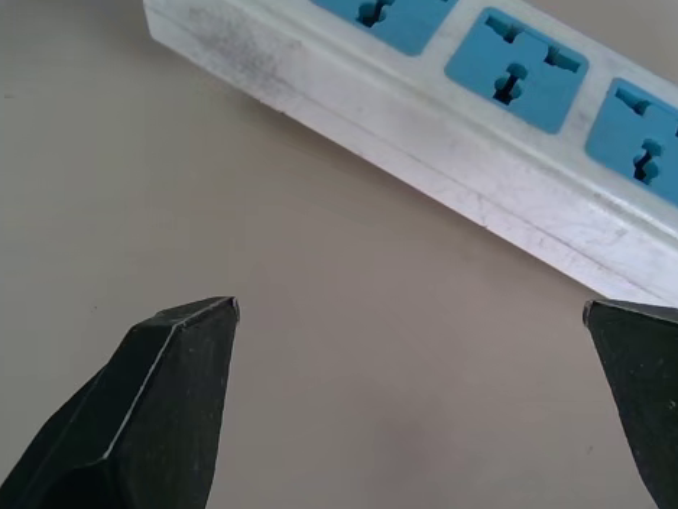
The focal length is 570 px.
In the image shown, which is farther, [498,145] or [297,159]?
[297,159]

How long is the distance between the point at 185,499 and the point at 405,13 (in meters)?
0.147

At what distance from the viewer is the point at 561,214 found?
0.522 ft

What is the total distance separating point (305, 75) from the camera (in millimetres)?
170

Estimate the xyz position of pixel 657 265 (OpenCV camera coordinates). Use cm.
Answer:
(8.9, 0.3, 15.5)

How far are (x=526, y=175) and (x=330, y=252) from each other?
64mm

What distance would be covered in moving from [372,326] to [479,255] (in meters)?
0.044

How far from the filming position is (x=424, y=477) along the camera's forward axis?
5.84 inches

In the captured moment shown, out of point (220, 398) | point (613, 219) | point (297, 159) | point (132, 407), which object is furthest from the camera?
point (297, 159)

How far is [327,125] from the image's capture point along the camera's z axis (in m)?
0.179

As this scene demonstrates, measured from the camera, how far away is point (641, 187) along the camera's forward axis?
0.154m

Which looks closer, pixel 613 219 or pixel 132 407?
pixel 132 407

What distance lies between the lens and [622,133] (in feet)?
0.529

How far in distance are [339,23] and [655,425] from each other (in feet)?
0.434

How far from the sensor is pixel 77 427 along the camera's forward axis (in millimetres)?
62

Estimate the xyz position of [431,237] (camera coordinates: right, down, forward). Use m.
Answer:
(0.030, -0.005, 0.186)

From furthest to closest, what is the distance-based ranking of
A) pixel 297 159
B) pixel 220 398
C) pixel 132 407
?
1. pixel 297 159
2. pixel 220 398
3. pixel 132 407

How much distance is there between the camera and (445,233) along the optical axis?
0.613ft

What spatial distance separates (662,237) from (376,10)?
0.351 feet

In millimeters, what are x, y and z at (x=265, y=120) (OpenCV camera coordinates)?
(-26, -47, 202)

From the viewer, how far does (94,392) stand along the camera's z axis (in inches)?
2.61

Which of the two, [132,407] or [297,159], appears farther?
[297,159]

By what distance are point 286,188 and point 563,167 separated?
0.286 feet
